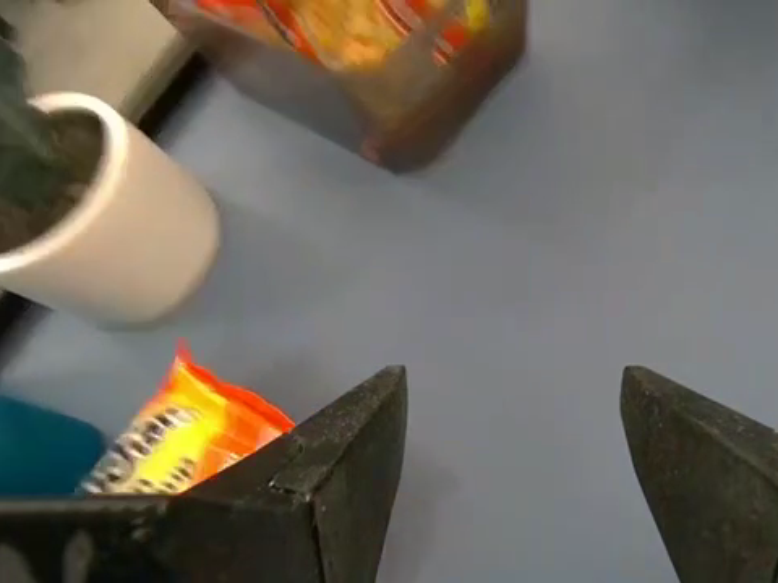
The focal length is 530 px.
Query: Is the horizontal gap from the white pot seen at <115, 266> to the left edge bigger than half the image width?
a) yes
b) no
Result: b) no
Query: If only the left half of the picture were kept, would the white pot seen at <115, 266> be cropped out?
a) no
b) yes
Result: a) no
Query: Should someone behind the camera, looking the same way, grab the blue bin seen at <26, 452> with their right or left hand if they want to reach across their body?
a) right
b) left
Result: a) right
